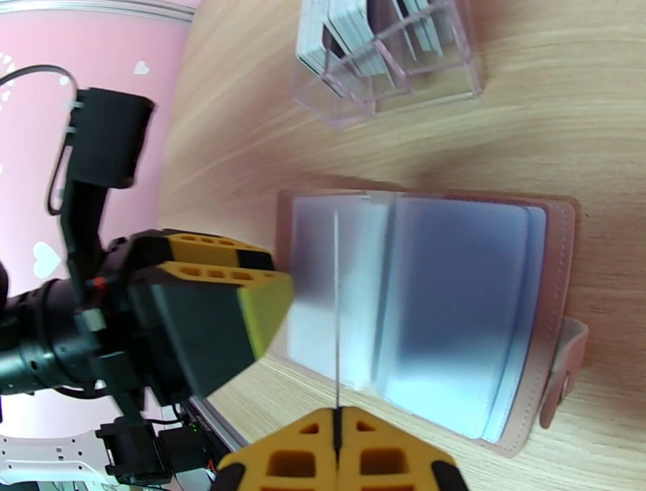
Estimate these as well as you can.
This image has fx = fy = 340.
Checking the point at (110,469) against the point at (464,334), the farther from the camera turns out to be the point at (110,469).
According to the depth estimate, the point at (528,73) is 10.7 centimeters from the camera.
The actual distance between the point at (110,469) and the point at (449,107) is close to 44.2 centimeters.
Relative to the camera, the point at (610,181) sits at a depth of 8.7 centimeters.
